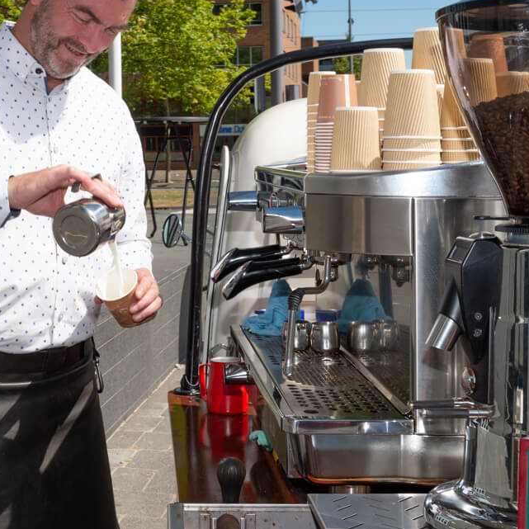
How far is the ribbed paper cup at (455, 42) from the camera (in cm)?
148.5
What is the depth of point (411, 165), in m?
2.00
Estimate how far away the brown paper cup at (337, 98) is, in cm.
248.6
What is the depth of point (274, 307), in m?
3.05
